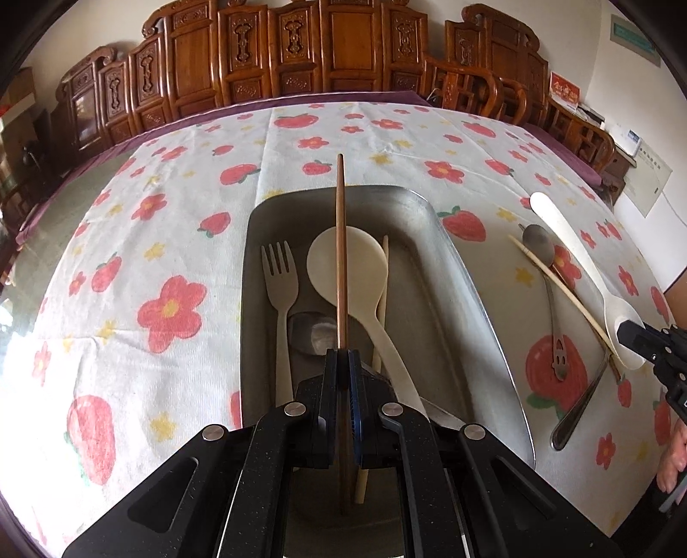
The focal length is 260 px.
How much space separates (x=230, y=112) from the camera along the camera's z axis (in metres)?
0.779

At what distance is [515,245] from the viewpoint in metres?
0.229

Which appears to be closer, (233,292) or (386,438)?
(386,438)

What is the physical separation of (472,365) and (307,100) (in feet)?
3.433

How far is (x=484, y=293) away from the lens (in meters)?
0.194

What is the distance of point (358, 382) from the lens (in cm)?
9.3

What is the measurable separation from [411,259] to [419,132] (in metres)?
0.305

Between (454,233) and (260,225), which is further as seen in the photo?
(454,233)

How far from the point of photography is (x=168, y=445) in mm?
122

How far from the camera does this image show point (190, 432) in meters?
0.130

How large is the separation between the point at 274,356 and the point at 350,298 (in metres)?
0.060

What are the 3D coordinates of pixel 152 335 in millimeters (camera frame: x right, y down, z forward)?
(-149, 34, 166)

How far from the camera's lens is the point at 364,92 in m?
0.888

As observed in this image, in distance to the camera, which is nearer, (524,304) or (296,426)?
(296,426)

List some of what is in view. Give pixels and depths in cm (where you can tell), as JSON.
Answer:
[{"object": "big white spoon", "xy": [353, 270]}, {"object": "metal tray", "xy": [467, 300], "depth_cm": 13.5}, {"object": "brown chopstick", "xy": [341, 249]}, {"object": "pale fork", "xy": [281, 292], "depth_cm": 18.4}, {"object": "light chopstick", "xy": [381, 309], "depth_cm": 17.6}]

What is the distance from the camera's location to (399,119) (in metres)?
0.410

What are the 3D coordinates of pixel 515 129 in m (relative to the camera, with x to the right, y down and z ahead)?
(0.459, -0.432, 0.491)

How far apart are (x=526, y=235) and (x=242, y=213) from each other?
0.958ft
